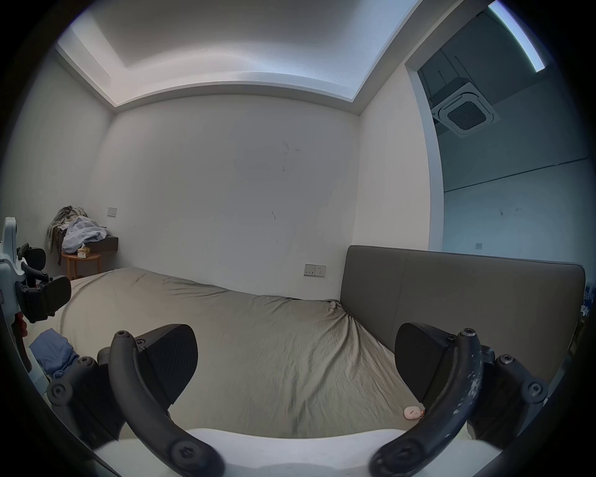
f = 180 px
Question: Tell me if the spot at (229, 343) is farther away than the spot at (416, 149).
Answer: No

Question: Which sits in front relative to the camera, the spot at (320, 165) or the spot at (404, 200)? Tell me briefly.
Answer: The spot at (404, 200), I think.

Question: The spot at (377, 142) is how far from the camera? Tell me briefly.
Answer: Maybe 115.4 cm.

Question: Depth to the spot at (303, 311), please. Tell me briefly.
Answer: About 115.3 cm.

